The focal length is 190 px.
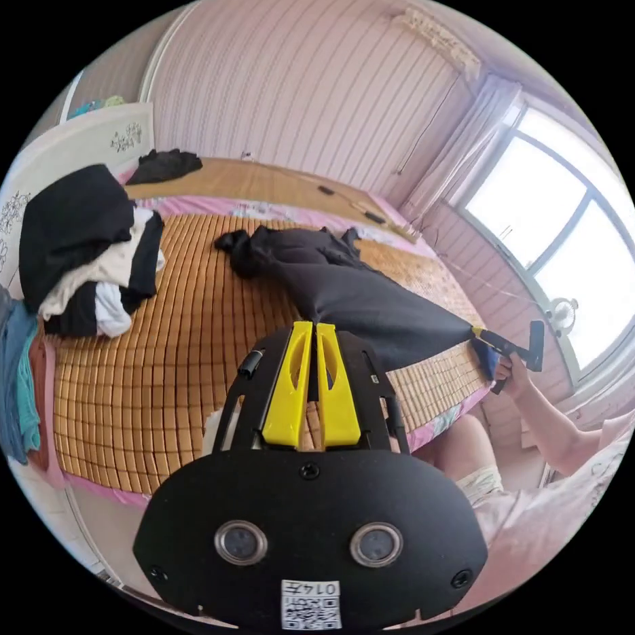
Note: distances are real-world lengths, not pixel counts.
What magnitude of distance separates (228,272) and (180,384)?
29.7 cm

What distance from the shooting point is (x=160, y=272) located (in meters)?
0.377

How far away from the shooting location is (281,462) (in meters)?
0.047

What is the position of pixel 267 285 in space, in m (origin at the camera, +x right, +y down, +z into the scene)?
(-0.127, -0.082, 0.477)

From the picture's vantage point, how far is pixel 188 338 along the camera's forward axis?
321mm

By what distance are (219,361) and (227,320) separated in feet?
0.306

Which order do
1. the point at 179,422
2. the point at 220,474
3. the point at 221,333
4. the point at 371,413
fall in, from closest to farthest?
the point at 220,474
the point at 371,413
the point at 179,422
the point at 221,333

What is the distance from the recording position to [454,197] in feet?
4.588

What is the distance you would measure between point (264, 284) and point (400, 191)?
6.901 ft

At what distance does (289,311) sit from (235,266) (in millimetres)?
192

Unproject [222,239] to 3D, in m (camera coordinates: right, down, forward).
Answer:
(-0.283, -0.232, 0.503)

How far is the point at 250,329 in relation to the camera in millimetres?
386

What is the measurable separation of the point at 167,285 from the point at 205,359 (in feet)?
0.721

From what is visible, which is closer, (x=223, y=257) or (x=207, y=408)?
(x=207, y=408)

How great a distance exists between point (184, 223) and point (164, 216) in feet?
0.352

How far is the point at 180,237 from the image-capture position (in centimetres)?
47.0

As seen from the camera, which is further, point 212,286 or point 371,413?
point 212,286

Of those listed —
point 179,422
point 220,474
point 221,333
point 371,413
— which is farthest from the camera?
point 221,333

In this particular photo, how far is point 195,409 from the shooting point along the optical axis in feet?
0.837

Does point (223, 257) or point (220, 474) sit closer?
point (220, 474)

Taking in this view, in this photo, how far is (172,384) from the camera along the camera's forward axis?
0.261m

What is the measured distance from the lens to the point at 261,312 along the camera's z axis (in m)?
0.420

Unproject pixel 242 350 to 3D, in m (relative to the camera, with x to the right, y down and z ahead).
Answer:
(-0.146, 0.064, 0.352)
